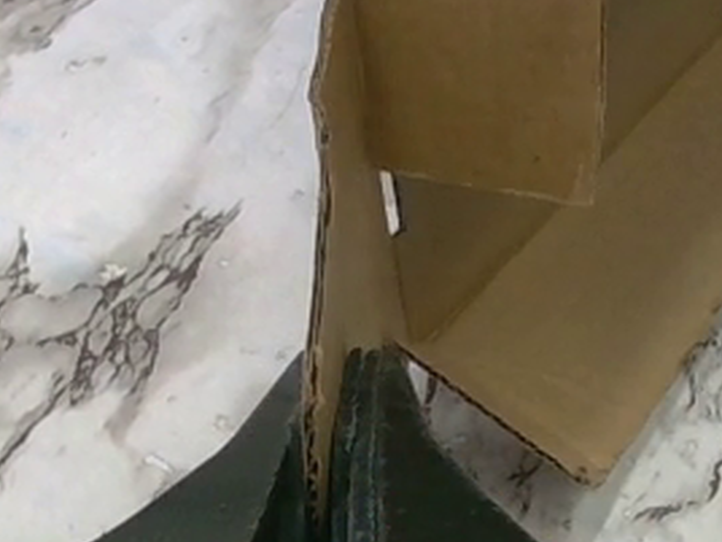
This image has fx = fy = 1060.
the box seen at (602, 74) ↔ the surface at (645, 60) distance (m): 0.131
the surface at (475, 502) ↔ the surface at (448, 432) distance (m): 0.152
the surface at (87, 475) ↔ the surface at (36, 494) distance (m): 0.012
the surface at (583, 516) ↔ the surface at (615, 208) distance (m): 0.081
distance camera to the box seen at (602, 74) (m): 0.157
